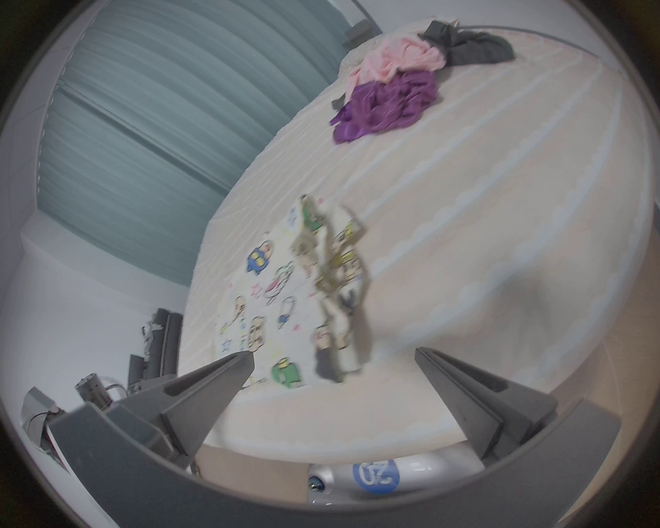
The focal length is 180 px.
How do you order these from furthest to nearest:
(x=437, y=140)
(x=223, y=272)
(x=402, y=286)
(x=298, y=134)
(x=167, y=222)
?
1. (x=167, y=222)
2. (x=298, y=134)
3. (x=223, y=272)
4. (x=437, y=140)
5. (x=402, y=286)

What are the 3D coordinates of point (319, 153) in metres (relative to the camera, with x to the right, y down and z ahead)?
(-0.025, -0.274, 0.395)

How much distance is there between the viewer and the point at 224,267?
52.0cm

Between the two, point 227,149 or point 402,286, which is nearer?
point 402,286

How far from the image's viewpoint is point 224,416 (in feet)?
0.82

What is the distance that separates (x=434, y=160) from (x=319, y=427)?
33.4cm

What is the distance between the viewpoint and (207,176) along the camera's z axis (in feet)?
4.13

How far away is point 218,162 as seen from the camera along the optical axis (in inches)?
47.82

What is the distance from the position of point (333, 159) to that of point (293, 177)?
0.14 metres

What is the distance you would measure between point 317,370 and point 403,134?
0.34m

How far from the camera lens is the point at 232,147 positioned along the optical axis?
1173 mm

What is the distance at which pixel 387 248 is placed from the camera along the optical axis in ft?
0.60

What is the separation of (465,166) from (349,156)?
0.679 ft

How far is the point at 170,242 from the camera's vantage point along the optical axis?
5.050 ft

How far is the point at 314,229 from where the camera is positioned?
0.724 feet

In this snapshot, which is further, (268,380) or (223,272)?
(223,272)

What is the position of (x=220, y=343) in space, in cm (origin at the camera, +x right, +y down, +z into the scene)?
(-18.3, 13.2, 25.8)

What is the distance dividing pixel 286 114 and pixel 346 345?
1.61 m

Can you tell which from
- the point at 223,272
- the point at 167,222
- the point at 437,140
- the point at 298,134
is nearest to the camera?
the point at 437,140

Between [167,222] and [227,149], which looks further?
[167,222]

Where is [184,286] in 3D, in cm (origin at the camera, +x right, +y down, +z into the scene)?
(-199.7, 29.5, 203.1)

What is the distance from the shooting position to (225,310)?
290mm

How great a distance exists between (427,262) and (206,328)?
1.938 feet
